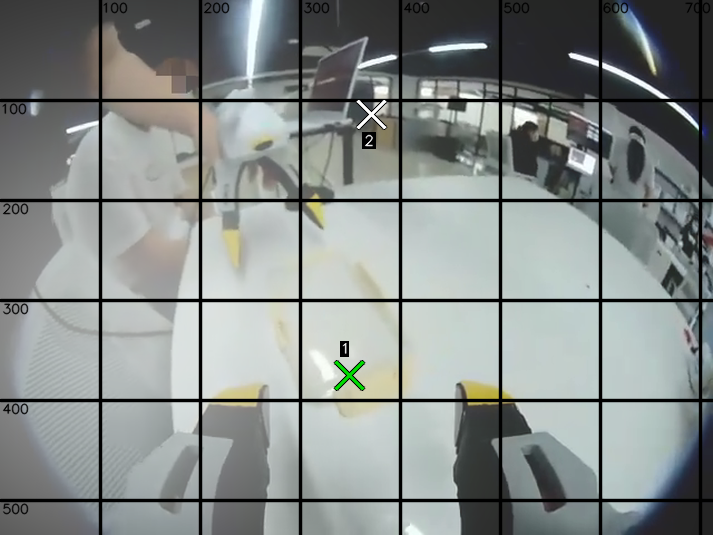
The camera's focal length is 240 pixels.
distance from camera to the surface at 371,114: 181 inches.
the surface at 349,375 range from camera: 7 inches.
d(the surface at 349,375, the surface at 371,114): 230 inches.
